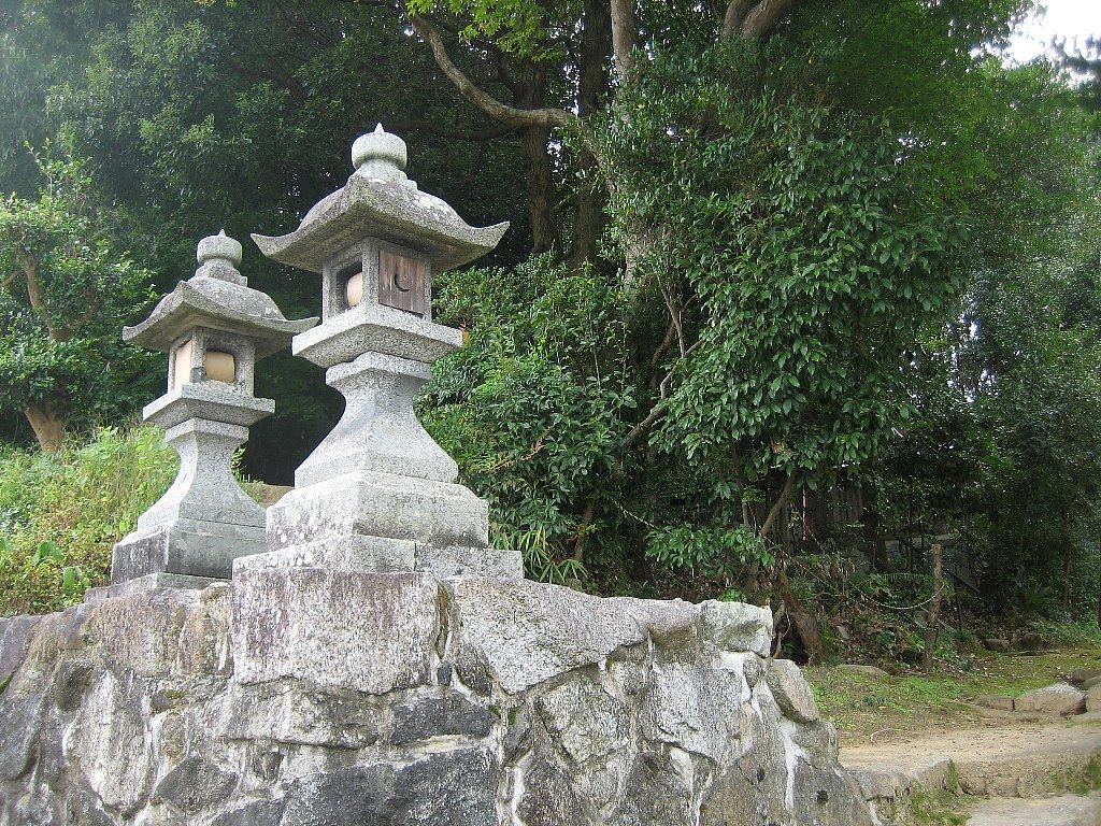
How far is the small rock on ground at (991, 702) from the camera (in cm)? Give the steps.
Endpoints: (973, 701), (1014, 704)
Real size ~ 31.2 cm
Size in the image = sqrt((1014 - 973)**2 + (704 - 701)**2) = 41 px
Focal length ~ 900 px
Distance = focal length * real size / size in the image = 900 * 31.2 / 41 = 684.9 cm
